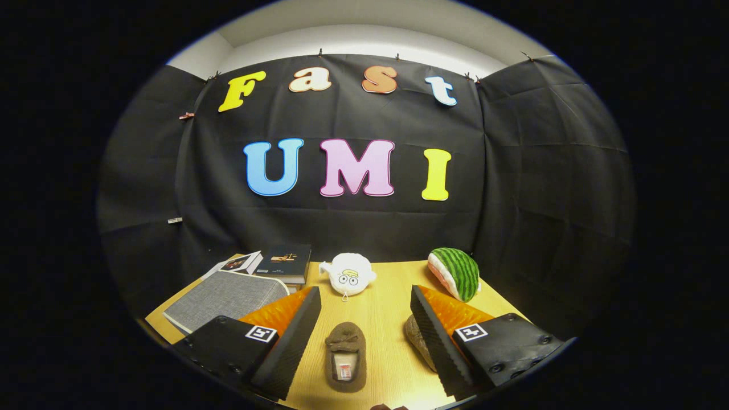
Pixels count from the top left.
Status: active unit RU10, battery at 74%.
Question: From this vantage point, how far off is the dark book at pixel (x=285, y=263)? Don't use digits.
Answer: Fifty-five centimetres

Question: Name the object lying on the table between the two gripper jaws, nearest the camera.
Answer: It is a brown slipper-style shoe.

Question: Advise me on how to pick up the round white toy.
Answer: Squeeze it gently around its soft body and lift it straight up.

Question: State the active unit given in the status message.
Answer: RU10

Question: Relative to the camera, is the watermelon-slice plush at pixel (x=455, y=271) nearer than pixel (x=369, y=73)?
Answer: Yes

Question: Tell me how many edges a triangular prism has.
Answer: Nine edges

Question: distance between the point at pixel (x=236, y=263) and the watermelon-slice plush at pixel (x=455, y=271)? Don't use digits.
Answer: Seventy-seven centimetres

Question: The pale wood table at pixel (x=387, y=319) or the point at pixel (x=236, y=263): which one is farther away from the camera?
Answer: The point at pixel (x=236, y=263)

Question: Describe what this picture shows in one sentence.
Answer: A two-jawed gripper reaches over a wooden table holding slippers, plush toys, a book and a grey fabric-like item, in front of a black curtain with colourful letters.

